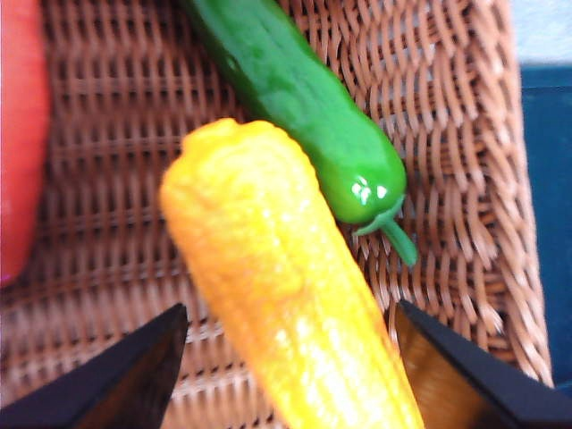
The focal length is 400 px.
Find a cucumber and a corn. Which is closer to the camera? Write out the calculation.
Cucumber: pixel (304, 98), depth ≈ 13.6 cm
Corn: pixel (278, 295), depth ≈ 11.2 cm
Comparison: 11.2 < 13.6
Closer to the camera: corn
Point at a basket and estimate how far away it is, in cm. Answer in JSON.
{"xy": [116, 178], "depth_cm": 14.9}
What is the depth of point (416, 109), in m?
0.15
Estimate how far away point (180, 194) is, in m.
0.11
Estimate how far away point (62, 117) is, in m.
0.14
